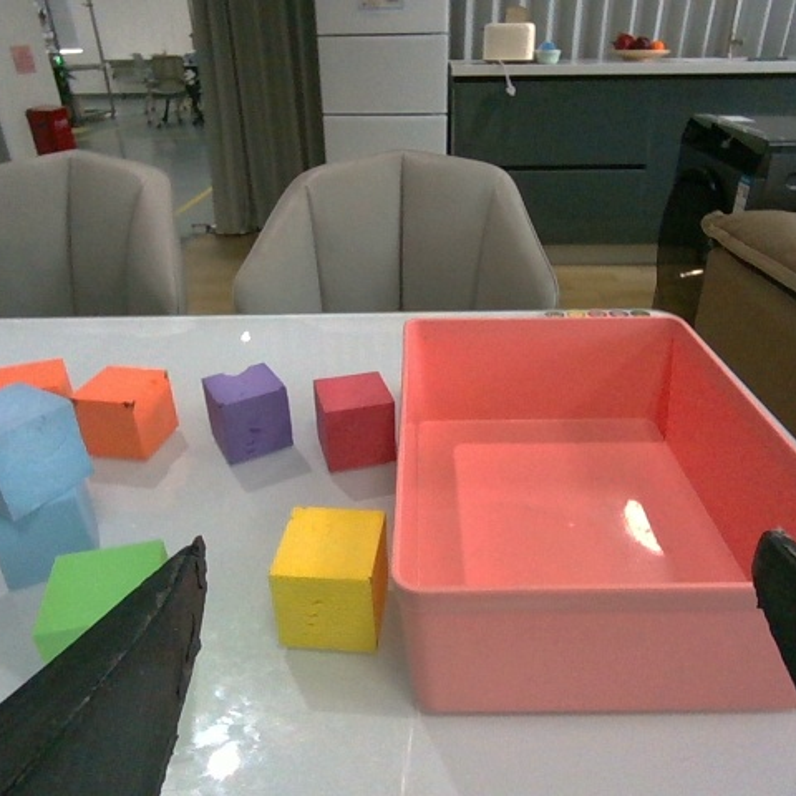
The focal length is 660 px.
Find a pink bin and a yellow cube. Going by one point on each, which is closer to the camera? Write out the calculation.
Pink bin: at (594, 480), depth ≈ 54.5 cm
Yellow cube: at (329, 564), depth ≈ 38.0 cm
Compare the depths: 38.0 < 54.5
Closer: yellow cube
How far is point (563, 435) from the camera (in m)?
0.60
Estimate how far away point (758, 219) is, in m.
1.51
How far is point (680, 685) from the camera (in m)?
0.35
